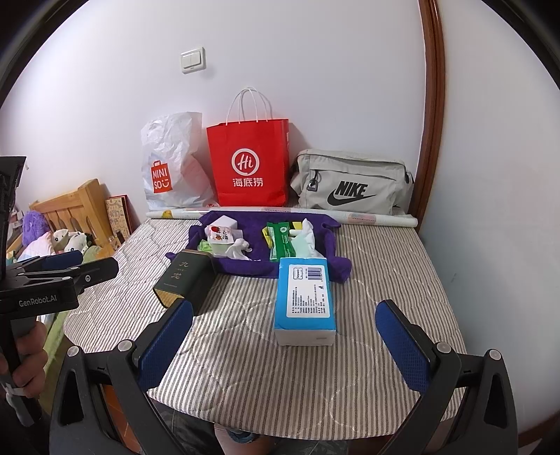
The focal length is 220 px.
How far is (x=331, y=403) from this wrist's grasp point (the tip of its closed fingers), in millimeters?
232

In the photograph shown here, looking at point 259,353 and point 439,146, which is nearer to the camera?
point 259,353

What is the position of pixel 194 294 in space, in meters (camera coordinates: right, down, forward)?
(-0.162, 0.101, 0.354)

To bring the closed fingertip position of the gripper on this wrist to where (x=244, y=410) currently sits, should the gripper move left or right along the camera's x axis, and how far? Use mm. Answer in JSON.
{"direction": "left", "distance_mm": 57}

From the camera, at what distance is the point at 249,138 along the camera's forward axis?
55.9cm

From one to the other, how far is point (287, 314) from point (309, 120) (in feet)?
1.918

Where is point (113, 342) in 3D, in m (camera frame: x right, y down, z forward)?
(-0.333, 0.205, 0.284)

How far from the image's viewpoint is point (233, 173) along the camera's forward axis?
625 mm

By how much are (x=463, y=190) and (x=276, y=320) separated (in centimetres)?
60.6

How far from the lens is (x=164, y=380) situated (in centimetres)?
24.7

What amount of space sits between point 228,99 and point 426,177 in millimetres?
732

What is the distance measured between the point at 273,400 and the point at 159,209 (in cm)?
67.3

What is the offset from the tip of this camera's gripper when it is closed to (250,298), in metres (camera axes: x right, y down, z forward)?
(-0.066, 0.080, 0.270)

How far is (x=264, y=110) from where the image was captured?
603 millimetres

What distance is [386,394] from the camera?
0.754 feet

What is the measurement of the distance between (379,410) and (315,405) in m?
0.096

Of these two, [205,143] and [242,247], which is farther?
[205,143]

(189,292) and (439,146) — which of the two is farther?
(439,146)

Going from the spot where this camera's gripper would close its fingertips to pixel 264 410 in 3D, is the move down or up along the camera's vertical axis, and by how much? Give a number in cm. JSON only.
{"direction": "down", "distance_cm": 20.3}

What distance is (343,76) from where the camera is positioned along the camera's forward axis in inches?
20.21

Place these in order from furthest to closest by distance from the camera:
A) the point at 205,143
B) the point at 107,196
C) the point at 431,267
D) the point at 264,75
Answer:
1. the point at 107,196
2. the point at 205,143
3. the point at 264,75
4. the point at 431,267

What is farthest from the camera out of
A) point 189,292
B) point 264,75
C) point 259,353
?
point 264,75

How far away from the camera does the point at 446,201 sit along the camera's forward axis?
54.4 cm

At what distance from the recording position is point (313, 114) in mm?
602

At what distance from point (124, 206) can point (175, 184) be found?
1.646 feet

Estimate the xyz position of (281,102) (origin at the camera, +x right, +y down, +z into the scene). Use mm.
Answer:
(-8, -429, 584)

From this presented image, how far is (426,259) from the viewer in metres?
0.468
